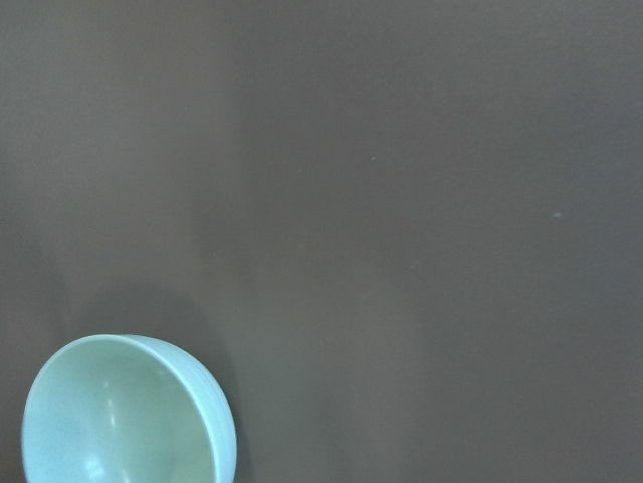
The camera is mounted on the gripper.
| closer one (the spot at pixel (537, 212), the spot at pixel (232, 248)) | The spot at pixel (537, 212) |
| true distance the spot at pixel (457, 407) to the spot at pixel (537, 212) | 10.6 centimetres |
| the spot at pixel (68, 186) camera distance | 32.8 centimetres |
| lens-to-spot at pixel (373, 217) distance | 25.4 centimetres |
